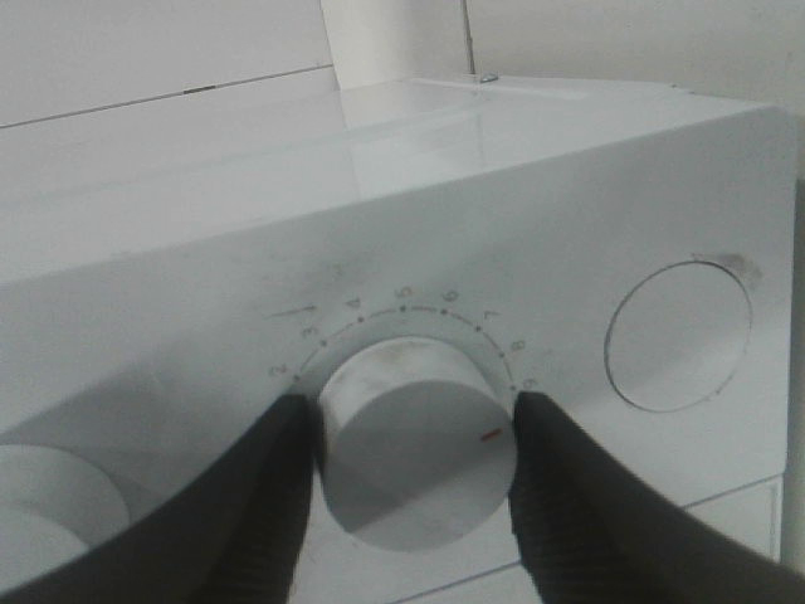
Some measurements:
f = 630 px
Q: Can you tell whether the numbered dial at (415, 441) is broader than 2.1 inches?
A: no
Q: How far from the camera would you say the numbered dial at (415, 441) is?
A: 10.9 centimeters from the camera.
